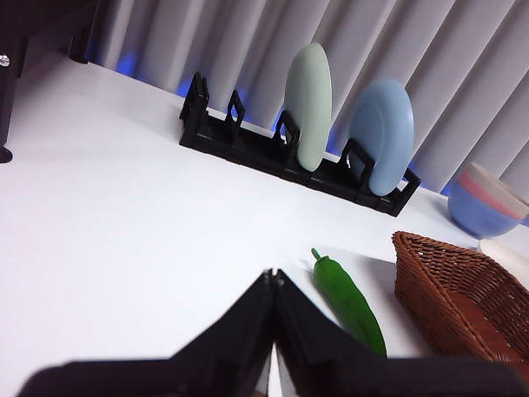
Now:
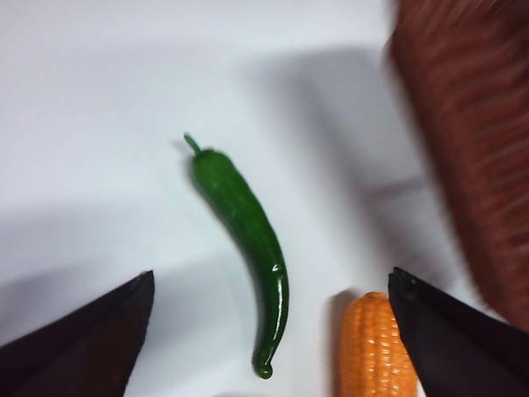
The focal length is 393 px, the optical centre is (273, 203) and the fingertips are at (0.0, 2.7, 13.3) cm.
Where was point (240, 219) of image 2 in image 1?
[348, 300]
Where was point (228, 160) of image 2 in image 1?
[339, 265]
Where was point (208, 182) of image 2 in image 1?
[325, 275]
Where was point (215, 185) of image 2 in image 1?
[330, 278]
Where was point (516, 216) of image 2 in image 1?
out of view
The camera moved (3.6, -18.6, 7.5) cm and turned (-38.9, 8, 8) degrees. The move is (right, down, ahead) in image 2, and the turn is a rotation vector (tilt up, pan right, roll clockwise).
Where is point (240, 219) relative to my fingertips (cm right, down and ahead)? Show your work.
In image 1: (348, 300)
Lens distortion: small
Corrected for the turn = (348, 300) rotated by (38.9, -8, -8) degrees = (287, 12)
Disparity in y = 12 − 219 = -207 px
Pixels from centre = 12 − 203 = -191 px
Depth = (focal length × move down − pixels from centre × move ahead) / disparity = (393 × (-18.6) − (-191) × 7.5) / (-207) = (-7309.8 − (-1432.5)) / (-207) = -5877.3 / (-207) = 28.4 cm
Right of the camera = (x − centre x) × depth / focal length = (240 − 273) × 28.4 / 393 = -2.4 cm
Down from the camera = (y − centre y) × depth / focal length = (219 − 203) × 28.4 / 393 = 1.2 cm
Offset = (right, down, depth) − fingertips = (-2.4, 1.2, 28.4) − (0.0, 2.7, 13.3) = (-2.4, -1.5, 15.1) cm
If I closed now, would that point be between the fingertips? no
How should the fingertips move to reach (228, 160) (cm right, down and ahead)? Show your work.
In image 1: (339, 265)
Lens distortion: small
Corrected for the turn = (339, 265) rotated by (38.9, -8, -8) degrees = (275, -29)
Disparity in y = -29 − 160 = -189 px
Pixels from centre = -29 − 203 = -232 px
Depth = (focal length × move down − pixels from centre × move ahead) / disparity = (393 × (-18.6) − (-232) × 7.5) / (-189) = (-7309.8 − (-1740)) / (-189) = -5569.8 / (-189) = 29.5 cm
Right of the camera = (x − centre x) × depth / focal length = (228 − 273) × 29.5 / 393 = -3.4 cm
Down from the camera = (y − centre y) × depth / focal length = (160 − 203) × 29.5 / 393 = -3.2 cm
Offset = (right, down, depth) − fingertips = (-3.4, -3.2, 29.5) − (0.0, 2.7, 13.3) = (-3.4, -5.9, 16.2) cm
If I closed now, would that point be between the fingertips? no
